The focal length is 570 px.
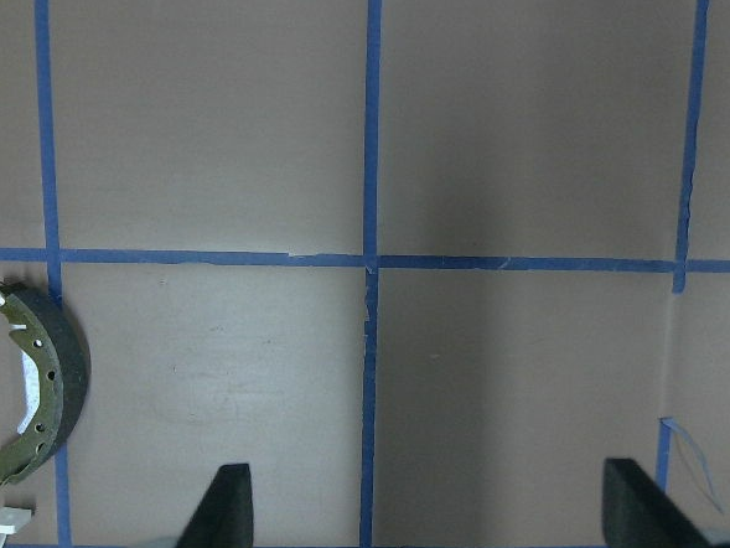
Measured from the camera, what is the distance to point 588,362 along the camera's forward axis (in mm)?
453

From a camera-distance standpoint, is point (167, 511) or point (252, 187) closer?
point (252, 187)

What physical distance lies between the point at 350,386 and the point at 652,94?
0.321 m

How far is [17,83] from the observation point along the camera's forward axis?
423 mm

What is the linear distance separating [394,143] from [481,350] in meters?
0.174

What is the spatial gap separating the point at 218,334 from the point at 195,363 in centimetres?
3.0

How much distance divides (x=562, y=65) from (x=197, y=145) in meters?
0.278

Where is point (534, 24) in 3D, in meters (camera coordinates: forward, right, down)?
(0.420, 0.126, -0.185)

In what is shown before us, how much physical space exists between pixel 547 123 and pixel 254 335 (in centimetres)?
27.6

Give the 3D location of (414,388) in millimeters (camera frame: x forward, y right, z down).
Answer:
(455, 39, 91)

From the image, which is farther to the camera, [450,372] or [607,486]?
[450,372]

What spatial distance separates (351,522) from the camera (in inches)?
18.44

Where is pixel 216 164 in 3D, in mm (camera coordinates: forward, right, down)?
(432, -111, -82)

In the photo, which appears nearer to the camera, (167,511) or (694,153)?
(694,153)

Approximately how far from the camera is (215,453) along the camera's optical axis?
18.12 inches

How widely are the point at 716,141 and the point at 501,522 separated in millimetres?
345

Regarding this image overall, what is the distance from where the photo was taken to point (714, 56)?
0.424 m

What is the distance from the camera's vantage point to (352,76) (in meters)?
0.424

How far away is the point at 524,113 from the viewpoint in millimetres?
428

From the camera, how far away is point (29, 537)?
468 mm

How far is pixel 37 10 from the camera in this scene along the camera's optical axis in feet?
1.367
